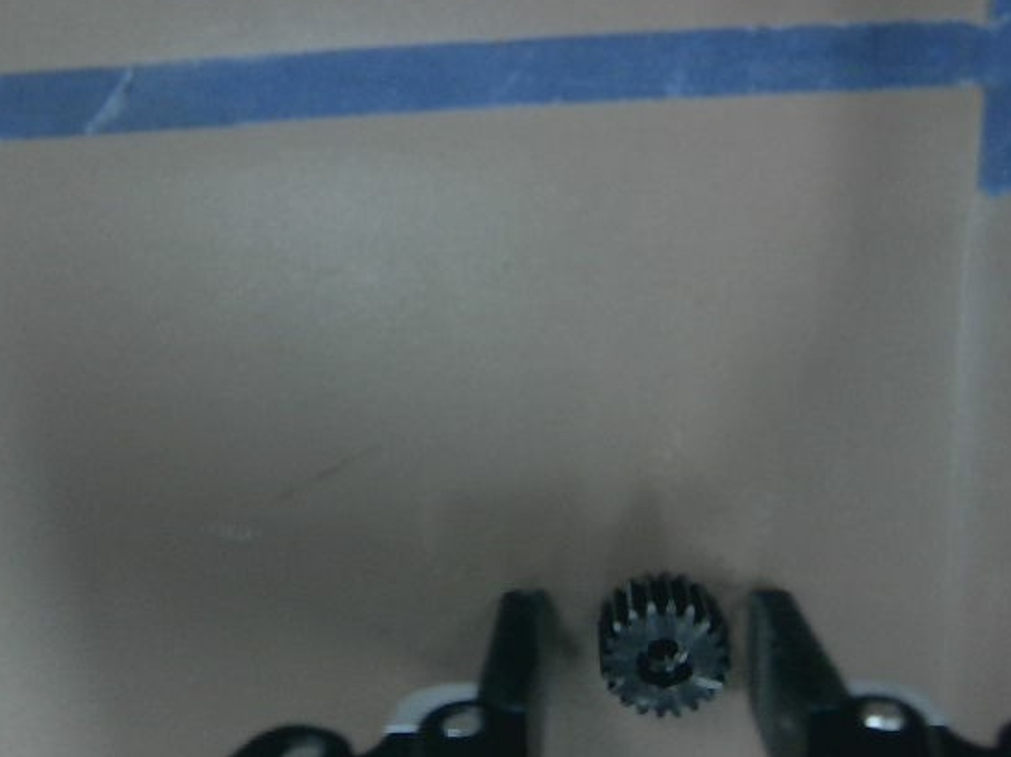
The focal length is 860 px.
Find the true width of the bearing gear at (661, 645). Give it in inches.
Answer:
Approx. 0.9 inches
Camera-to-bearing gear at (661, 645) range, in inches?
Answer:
Approx. 5.4 inches
